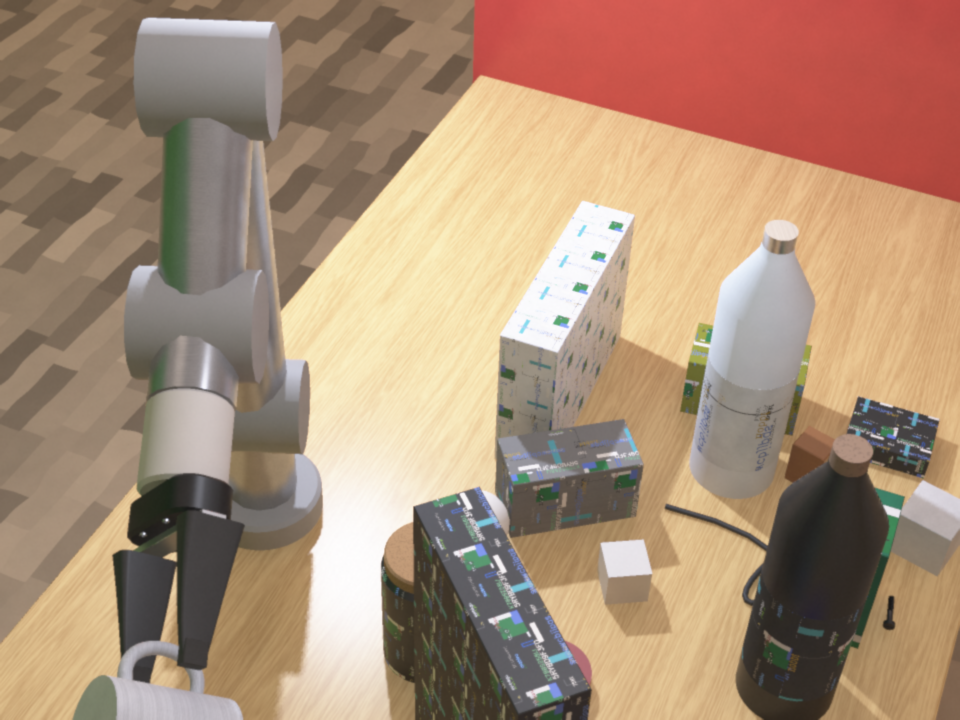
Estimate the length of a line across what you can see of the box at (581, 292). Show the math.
Real span ≈ 26.9 cm
Endpoints: (507, 436), (624, 212)
Apparent span = √((624 − 507)² + (436 − 212)²) = 253 px
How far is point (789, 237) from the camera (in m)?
1.294
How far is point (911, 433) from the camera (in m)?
1.520
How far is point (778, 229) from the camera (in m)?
1.302
